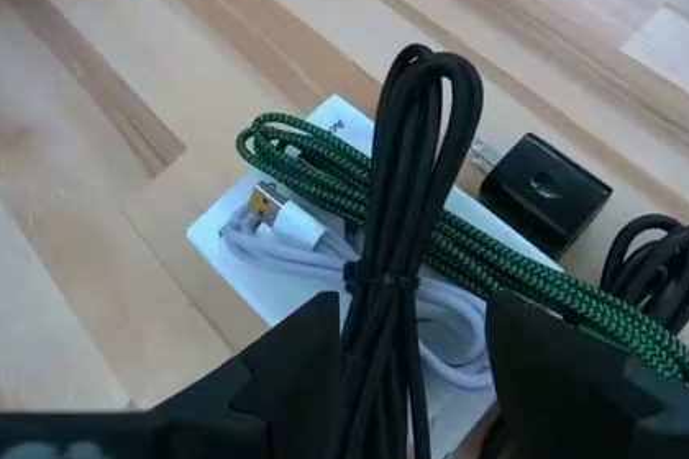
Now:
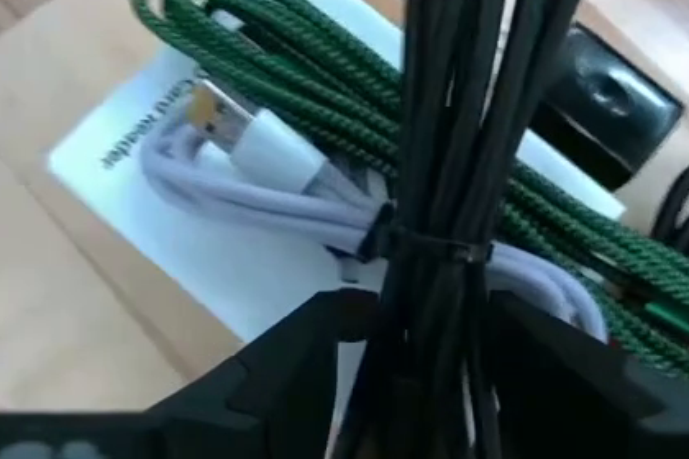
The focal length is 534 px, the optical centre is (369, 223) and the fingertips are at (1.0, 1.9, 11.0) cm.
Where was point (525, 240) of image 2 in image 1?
[481, 280]
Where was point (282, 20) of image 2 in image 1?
[322, 148]
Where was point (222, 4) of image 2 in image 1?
[288, 142]
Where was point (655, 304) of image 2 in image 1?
[584, 325]
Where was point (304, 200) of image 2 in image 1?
[313, 255]
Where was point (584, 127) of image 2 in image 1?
[535, 207]
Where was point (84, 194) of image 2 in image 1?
[204, 252]
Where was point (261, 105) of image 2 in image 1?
[294, 199]
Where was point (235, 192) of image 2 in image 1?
[276, 251]
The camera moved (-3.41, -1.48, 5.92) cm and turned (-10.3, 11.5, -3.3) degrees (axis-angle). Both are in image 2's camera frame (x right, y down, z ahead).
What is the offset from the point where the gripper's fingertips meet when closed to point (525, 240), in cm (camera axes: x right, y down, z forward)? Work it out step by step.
Match in image 1: (481, 280)
Lens distortion: small
Without the rotation = (481, 280) rotated by (10.3, -11.5, 3.3) degrees = (371, 186)
Disparity in x = 371 - 525 = -154 px
Pixels from centre = 371 - 369 = 2 px
Depth = (focal length · move right - pixels from centre · move ahead) / disparity = (534 · (-3.41) - 2 · 5.92) / (-154) = (-1820.94 - 11.84) / (-154) = -1832.78 / (-154) = 11.9 cm
Right of the camera = (x - centre x) · depth / focal length = (525 - 369) · 11.9 / 534 = 3.5 cm
Down from the camera = (y - centre y) · depth / focal length = (240 - 223) · 11.9 / 534 = 0.4 cm
From the fingertips = (right, down, depth) - fingertips = (3.5, 0.4, 11.9) - (1.0, 1.9, 11.0) = (2.5, -1.5, 0.9) cm
If I closed now, would that point be between the fingertips? maybe
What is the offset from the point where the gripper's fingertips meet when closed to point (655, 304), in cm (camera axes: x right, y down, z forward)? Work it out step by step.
Match in image 1: (584, 325)
Lens distortion: small
Without the rotation = (584, 325) rotated by (10.3, -11.5, 3.3) degrees = (461, 233)
Disparity in x = 461 - 655 = -194 px
Pixels from centre = 461 - 369 = 92 px
Depth = (focal length · move right - pixels from centre · move ahead) / disparity = (534 · (-3.41) - 92 · 5.92) / (-194) = (-1820.94 - 544.64) / (-194) = -2365.58 / (-194) = 12.2 cm
Right of the camera = (x - centre x) · depth / focal length = (655 - 369) · 12.2 / 534 = 6.5 cm
Down from the camera = (y - centre y) · depth / focal length = (304 - 223) · 12.2 / 534 = 1.9 cm
From the fingertips = (right, down, depth) - fingertips = (6.5, 1.9, 12.2) - (1.0, 1.9, 11.0) = (5.5, 0.0, 1.2) cm
If I closed now, would that point be between the fingertips? no
